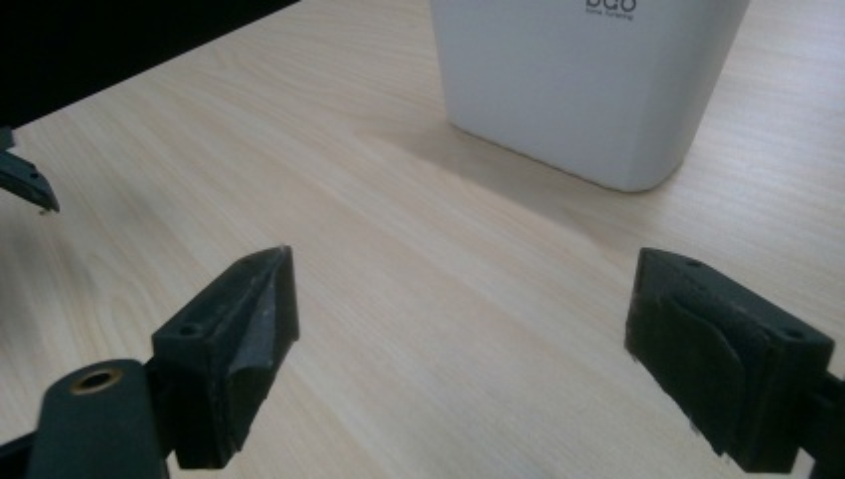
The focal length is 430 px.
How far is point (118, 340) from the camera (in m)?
0.213
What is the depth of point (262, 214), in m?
0.262
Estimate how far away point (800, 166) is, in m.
0.225
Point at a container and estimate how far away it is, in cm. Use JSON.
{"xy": [578, 76], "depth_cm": 19.6}
